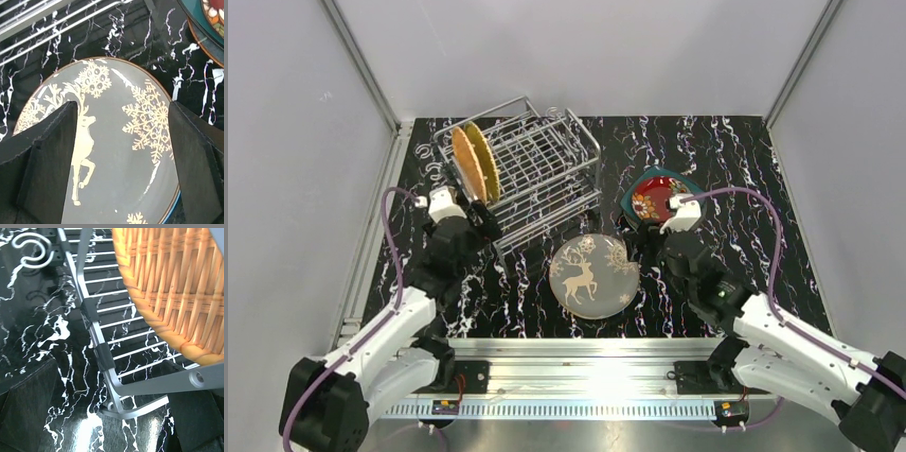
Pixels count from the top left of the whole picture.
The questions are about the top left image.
Would you say the grey reindeer plate at (109,166) is left or right of the gripper?
=> Left.
What distance along the pointing axis separates the jaws from the grey reindeer plate at (109,166) in inches? Roughly is fine.
=> Approx. 1 inch.
